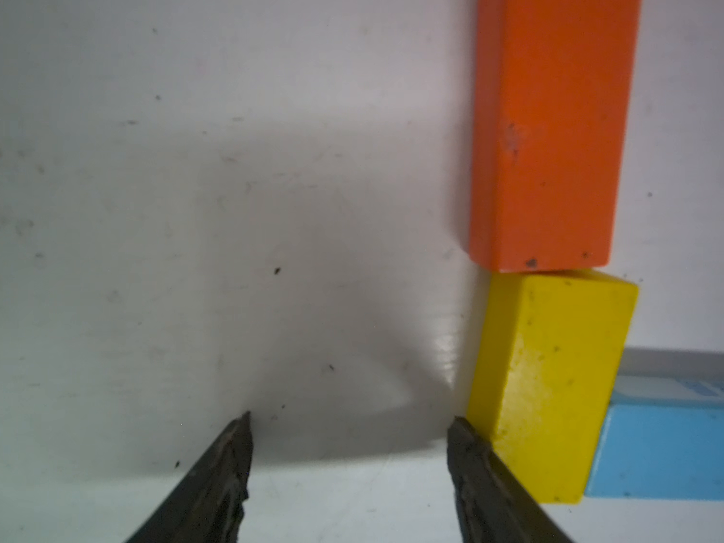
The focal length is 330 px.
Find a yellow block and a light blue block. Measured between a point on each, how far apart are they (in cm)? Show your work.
Yellow block: pixel (558, 317), depth ≈ 7.5 cm
Light blue block: pixel (696, 439), depth ≈ 8.6 cm
Gap across the image ≈ 5.5 cm
Depth gap = 8.6 - 7.5 = 1.1 cm
Distance = √(gap across the image² + depth gap²) = √(5.5² + 1.1²) = 5.6 cm
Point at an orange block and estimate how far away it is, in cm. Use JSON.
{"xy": [558, 16], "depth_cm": 6.1}
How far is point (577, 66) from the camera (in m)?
0.06
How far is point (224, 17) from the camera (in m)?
0.07
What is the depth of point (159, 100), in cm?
7.3
